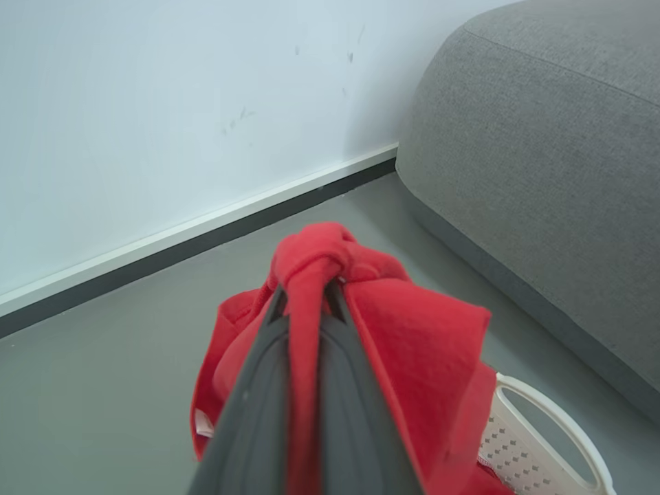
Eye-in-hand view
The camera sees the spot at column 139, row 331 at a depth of 45.0 centimeters.
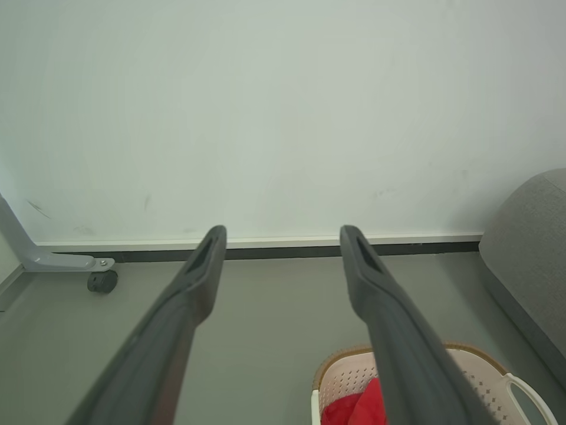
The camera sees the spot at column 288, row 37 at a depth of 51.6 centimeters.
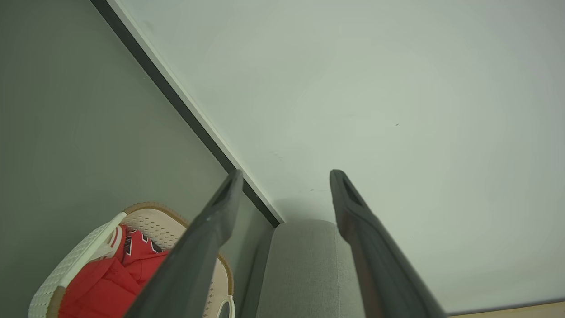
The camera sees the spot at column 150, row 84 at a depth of 67.7 centimeters.
